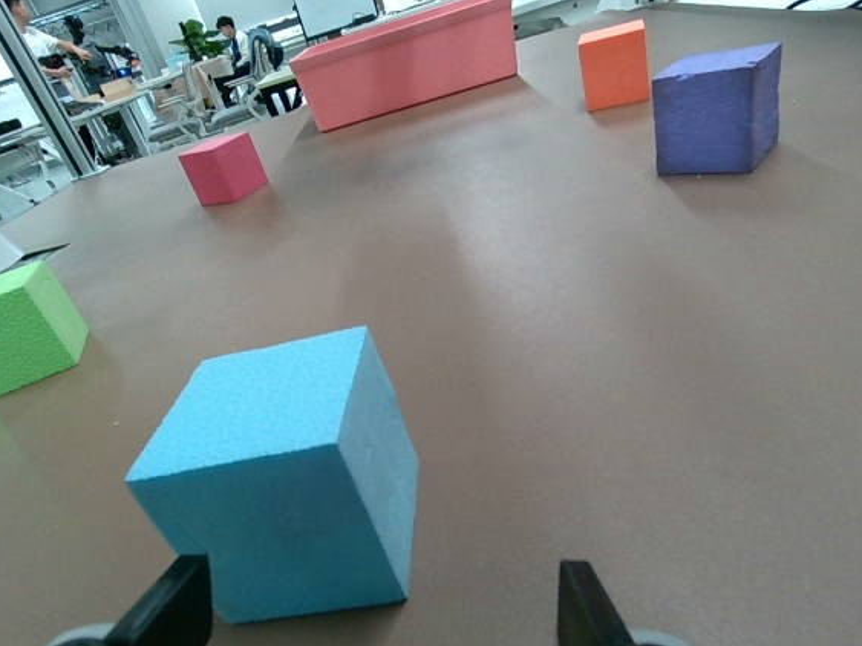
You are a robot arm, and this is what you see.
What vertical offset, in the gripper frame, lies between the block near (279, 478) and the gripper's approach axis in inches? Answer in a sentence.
Jog 1.2 in up.

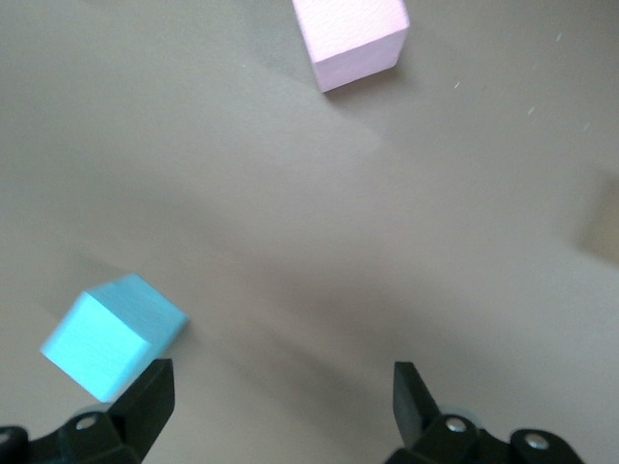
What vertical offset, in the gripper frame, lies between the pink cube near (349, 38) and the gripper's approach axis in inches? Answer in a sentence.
Jog 6.7 in up.

